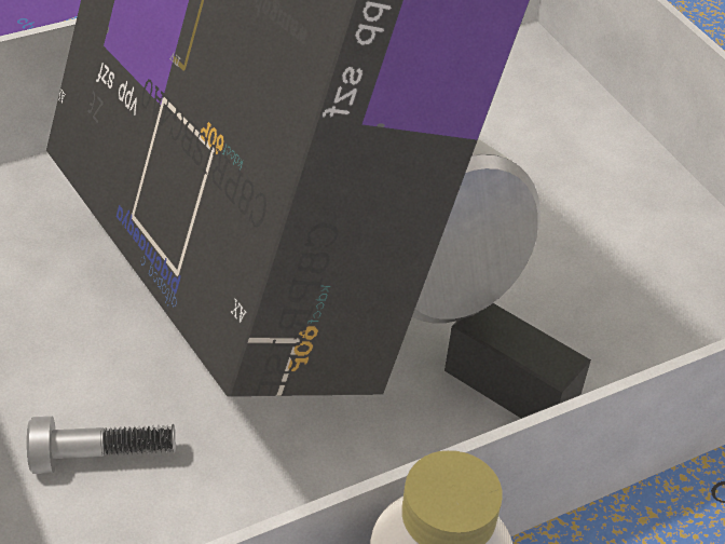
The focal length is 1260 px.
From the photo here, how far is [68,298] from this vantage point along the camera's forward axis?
57.6 centimetres

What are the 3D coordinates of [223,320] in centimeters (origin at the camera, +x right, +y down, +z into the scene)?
(-4.8, 1.7, 43.5)

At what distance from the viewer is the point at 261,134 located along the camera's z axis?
419 mm

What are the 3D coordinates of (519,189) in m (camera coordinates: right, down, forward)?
(0.062, -0.033, 0.500)

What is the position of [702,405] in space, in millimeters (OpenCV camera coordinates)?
(136, 53, 506)

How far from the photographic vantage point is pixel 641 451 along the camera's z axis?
1.669 feet

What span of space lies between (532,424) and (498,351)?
0.08 metres

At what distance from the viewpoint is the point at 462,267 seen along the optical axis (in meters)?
0.50

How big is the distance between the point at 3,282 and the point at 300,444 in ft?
0.54

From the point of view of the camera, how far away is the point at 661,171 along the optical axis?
26.08 inches

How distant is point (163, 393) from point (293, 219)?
164 mm

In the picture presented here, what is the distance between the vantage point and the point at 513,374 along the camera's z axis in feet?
1.73

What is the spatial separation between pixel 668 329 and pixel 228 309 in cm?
24.1

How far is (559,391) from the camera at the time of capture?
1.692 ft

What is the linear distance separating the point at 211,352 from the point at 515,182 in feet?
0.46

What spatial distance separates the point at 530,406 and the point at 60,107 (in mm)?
248

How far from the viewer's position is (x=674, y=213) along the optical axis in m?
0.64

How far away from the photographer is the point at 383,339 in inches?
17.86
